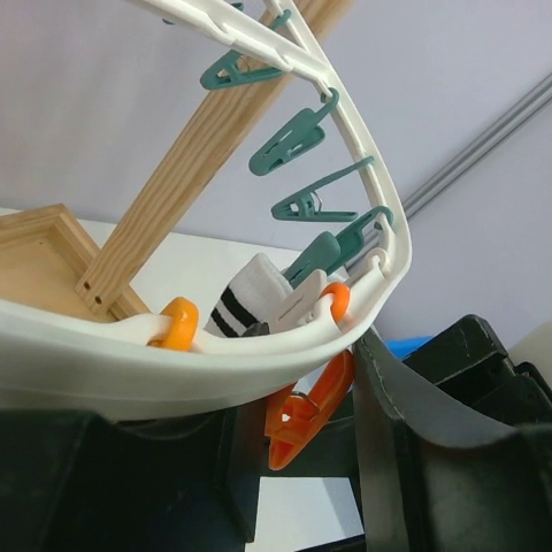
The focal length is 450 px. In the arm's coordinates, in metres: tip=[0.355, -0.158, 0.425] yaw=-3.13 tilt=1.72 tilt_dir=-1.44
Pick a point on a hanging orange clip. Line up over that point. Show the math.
Hanging orange clip: pixel (306, 415)
Going straight down, the gripper lands at: (308, 334)
Gap right in the picture ≈ 0.011 m
Gap up in the picture ≈ -0.018 m
Picture right, in the arm's axes = (cos(yaw), sin(yaw)) = (cos(-3.13), sin(-3.13)) = (-1.000, -0.012)
Picture up, in the arm's axes = (-sin(yaw), cos(yaw)) = (0.012, -1.000)
Move = gap right × picture right + gap up × picture up = 0.011 × (-1.000, -0.012) + (-0.018) × (0.012, -1.000) = (-0.011, 0.018) m
New position = tip + move = (0.355, -0.158) + (-0.011, 0.018) = (0.344, -0.140) m
Distance to move = √((-0.011)² + 0.018²) = 0.021 m
Lined up before moving (within 0.02 m)? 0.021 ≥ 0.02, so no
